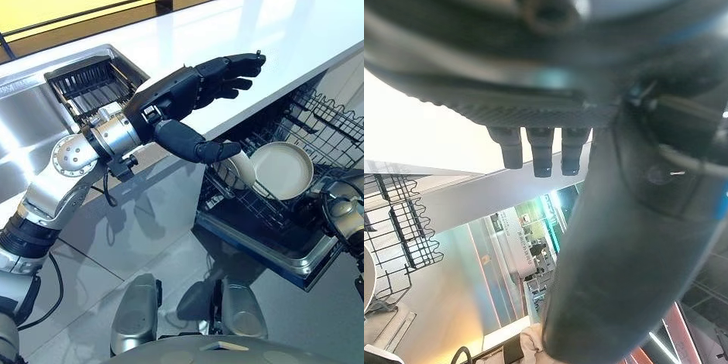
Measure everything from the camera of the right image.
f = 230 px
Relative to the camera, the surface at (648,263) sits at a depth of 2.6 in.
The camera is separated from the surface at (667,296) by 2.8 in.
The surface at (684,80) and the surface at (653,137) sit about 0.5 in from each other.
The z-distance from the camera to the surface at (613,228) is 2.6 in.
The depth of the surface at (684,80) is 2.0 in.
